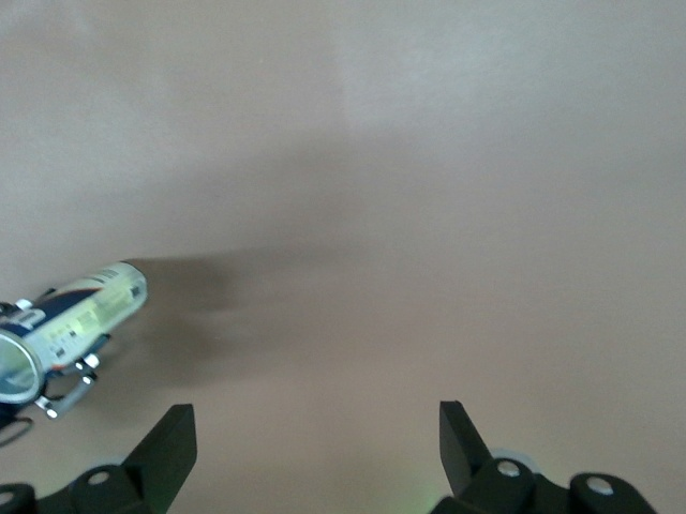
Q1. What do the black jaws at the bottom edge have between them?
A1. Nothing

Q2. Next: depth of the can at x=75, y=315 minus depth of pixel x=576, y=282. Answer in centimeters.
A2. about -10.0 cm

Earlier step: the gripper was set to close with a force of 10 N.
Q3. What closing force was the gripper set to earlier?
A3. The gripper was set to close with a force of 10 N.

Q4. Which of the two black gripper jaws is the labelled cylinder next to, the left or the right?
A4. Left

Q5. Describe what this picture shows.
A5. Two black gripper jaws and a cylinder with a printed label and metal fittings appear against a plain, pale surface with soft shadows.

